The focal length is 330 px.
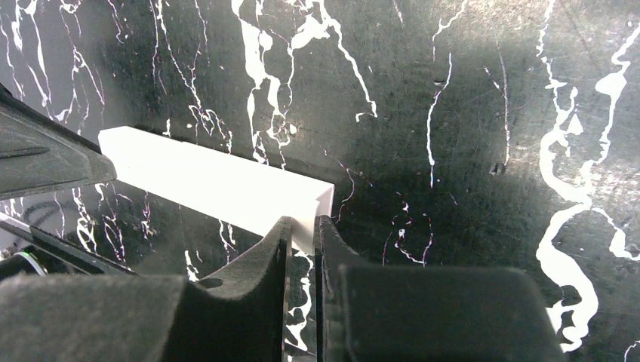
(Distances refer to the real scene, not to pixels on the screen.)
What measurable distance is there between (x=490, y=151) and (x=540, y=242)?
0.138ft

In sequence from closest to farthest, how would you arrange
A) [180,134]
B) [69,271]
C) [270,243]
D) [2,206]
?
[270,243]
[180,134]
[69,271]
[2,206]

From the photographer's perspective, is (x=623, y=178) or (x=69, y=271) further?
(x=69, y=271)

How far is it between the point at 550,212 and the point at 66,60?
30.3cm

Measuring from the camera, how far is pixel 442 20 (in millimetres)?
120

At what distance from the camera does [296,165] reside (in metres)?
0.169

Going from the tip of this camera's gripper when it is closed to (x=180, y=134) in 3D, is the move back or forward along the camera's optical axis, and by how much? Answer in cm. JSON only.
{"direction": "forward", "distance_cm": 5.1}

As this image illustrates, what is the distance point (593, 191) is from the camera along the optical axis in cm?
11.6

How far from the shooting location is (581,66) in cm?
10.7

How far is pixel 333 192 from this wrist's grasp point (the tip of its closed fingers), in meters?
0.022

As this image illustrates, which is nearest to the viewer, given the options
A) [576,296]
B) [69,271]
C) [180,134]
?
[576,296]

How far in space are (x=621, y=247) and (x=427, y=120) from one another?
0.275 feet

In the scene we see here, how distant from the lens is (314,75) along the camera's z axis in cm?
14.9

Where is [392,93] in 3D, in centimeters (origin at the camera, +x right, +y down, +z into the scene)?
(3.0, -3.8, 13.6)

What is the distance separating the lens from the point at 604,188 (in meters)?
0.114

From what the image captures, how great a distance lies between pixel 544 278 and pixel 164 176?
0.187 m

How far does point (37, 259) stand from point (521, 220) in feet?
1.423

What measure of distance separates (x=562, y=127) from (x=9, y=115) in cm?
25.7

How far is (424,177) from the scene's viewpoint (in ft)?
0.466

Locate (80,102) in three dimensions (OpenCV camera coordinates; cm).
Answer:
(-17.6, -6.0, 23.6)

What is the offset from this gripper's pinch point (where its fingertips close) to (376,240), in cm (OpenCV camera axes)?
(3.6, 1.0, 1.3)

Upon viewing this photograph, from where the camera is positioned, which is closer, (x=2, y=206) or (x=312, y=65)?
(x=312, y=65)

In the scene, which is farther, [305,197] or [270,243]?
[305,197]

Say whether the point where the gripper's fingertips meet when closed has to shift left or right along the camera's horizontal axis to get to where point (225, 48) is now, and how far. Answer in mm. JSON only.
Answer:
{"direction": "left", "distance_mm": 41}

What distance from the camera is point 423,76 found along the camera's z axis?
129 millimetres

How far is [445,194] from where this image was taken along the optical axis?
0.460ft

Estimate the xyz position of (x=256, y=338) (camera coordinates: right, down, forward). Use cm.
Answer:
(-1.3, 3.2, 6.6)
